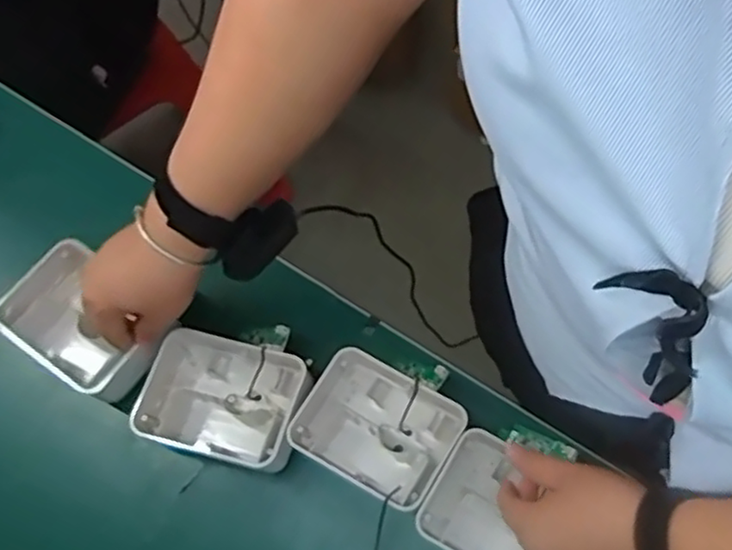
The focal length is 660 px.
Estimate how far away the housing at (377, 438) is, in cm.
57.1
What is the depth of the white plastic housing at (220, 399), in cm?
57.7
